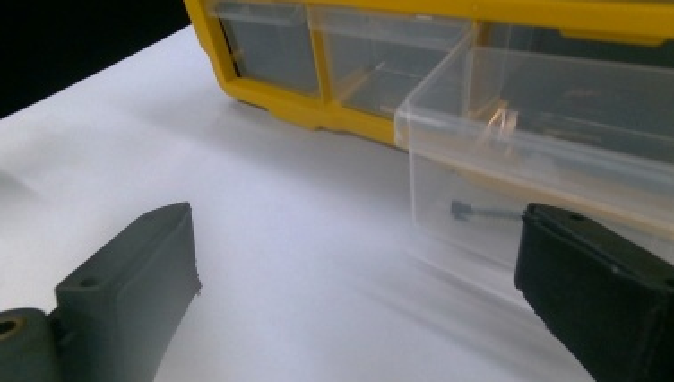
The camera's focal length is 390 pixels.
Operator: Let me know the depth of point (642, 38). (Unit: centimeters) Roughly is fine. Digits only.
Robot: 18
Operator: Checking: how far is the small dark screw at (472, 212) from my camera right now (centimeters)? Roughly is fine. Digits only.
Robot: 19
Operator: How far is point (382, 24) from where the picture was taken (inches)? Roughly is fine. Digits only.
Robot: 10
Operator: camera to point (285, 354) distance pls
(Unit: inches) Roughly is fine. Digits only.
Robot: 8
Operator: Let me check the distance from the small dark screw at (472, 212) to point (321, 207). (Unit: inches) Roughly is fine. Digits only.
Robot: 5
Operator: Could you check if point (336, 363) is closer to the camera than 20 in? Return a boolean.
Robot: true
